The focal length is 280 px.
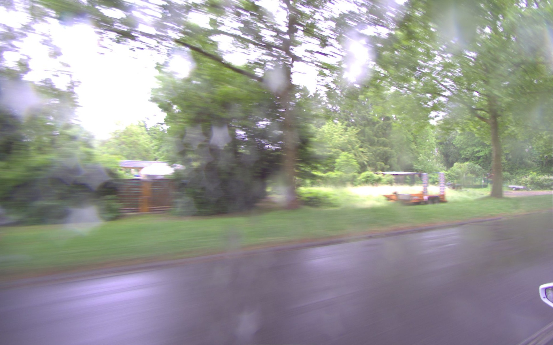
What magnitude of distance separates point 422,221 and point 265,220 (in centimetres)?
479

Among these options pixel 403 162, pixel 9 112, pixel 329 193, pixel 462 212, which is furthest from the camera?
pixel 403 162

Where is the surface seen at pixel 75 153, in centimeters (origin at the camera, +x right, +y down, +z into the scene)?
(-1022, -100, 1424)

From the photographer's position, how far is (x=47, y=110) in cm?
1361

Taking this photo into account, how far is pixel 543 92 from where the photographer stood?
60.3 ft

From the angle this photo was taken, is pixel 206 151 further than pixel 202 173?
No

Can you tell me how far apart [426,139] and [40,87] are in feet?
204

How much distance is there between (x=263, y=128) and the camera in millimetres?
20645

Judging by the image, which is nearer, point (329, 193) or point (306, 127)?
point (306, 127)

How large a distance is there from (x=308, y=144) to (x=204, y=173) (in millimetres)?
7062

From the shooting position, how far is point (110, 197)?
623 inches

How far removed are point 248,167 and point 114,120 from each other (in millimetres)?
39851

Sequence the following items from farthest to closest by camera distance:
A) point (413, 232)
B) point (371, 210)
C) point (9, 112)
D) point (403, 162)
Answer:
point (403, 162)
point (9, 112)
point (371, 210)
point (413, 232)

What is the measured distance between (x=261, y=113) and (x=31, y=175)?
11.9 metres

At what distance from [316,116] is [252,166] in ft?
15.7

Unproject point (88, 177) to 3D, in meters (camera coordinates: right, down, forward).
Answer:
(-9.96, 0.15, 14.83)

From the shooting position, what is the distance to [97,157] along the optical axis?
15.8 meters

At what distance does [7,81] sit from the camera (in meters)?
12.9

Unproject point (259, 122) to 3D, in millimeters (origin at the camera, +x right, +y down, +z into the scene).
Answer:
(-1213, -3136, 17638)

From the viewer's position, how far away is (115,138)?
149 feet

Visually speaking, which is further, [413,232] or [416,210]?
[416,210]

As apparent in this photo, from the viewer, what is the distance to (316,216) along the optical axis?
787 cm

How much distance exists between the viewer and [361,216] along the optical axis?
26.5 feet
